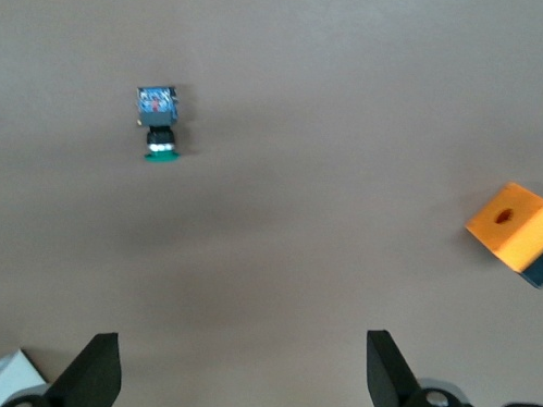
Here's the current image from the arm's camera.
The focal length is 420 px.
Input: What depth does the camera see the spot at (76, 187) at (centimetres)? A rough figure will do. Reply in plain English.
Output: Roughly 48 cm.
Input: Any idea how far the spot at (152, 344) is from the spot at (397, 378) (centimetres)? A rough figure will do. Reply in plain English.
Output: The distance is about 49 cm.
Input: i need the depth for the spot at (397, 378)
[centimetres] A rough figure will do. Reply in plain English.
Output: Roughly 12 cm.
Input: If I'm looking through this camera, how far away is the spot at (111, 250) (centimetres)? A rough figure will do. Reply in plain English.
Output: It's about 51 cm away.
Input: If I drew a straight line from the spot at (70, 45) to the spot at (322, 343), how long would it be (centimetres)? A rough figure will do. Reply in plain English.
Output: Straight line: 46 cm.
